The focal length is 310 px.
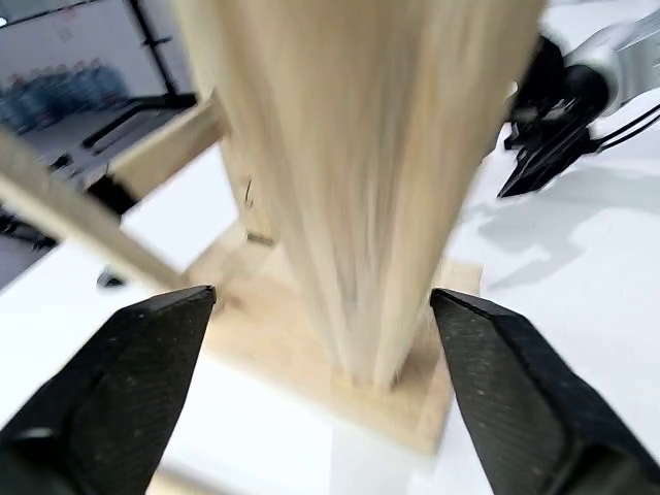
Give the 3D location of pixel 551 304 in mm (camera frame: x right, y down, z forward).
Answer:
(166, 26, 236)

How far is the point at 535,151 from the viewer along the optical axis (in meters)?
0.265

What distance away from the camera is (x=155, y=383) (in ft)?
0.220

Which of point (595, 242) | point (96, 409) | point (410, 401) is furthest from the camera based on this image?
point (595, 242)

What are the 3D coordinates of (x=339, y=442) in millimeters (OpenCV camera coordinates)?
(6, 105, 190)

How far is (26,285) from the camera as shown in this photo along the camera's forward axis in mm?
345

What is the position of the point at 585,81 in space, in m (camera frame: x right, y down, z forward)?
(0.207, -0.153, 0.253)

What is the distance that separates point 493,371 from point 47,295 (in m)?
0.422

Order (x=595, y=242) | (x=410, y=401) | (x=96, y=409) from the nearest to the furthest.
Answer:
(x=96, y=409) < (x=410, y=401) < (x=595, y=242)

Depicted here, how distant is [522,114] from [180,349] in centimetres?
30.5

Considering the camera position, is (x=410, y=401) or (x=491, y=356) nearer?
(x=491, y=356)

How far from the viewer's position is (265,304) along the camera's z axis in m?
0.251

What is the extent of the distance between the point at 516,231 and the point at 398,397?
19.9 centimetres

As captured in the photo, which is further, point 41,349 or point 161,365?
point 41,349

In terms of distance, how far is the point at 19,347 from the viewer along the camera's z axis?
0.284 meters

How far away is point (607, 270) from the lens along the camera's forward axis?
24.9cm

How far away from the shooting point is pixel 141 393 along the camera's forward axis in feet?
0.205

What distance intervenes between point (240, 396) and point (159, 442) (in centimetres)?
16.2

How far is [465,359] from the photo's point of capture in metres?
0.078

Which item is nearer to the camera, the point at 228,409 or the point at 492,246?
the point at 228,409

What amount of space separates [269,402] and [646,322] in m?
0.265

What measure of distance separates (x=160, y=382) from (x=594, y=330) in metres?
0.266

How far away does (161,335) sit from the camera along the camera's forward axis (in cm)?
7.0
